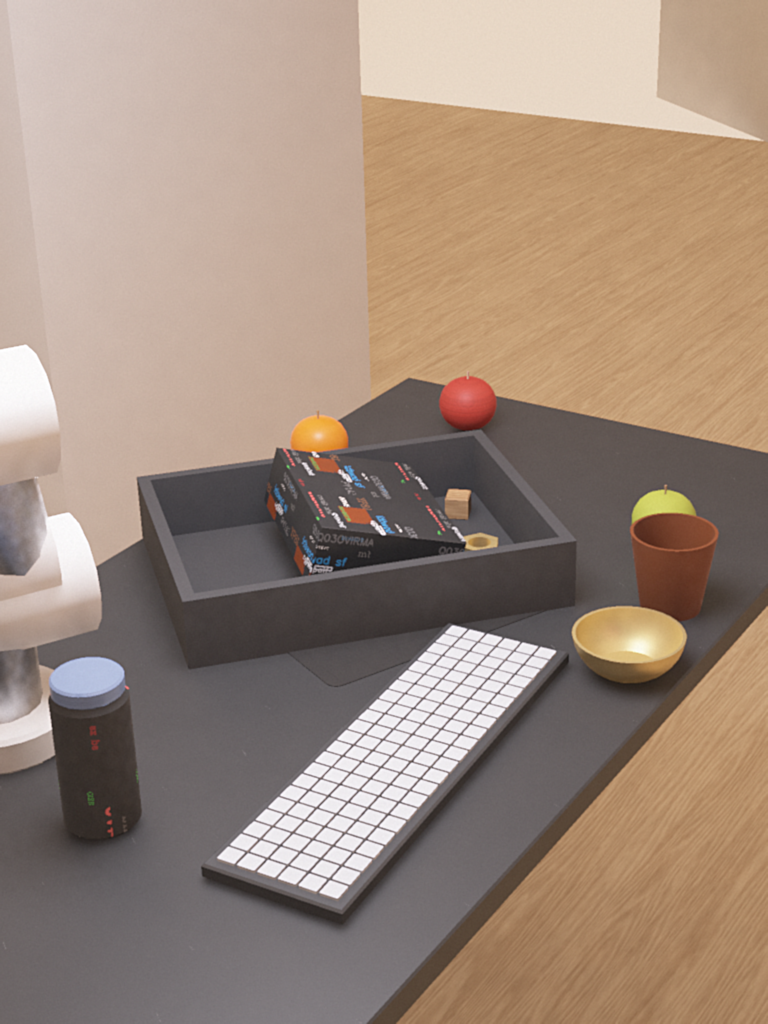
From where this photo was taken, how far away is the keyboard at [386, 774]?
Approximately 1.47 m.
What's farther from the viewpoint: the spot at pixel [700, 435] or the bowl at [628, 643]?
That would be the spot at pixel [700, 435].
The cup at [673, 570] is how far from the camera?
It's roughly 1.69 m from the lens.
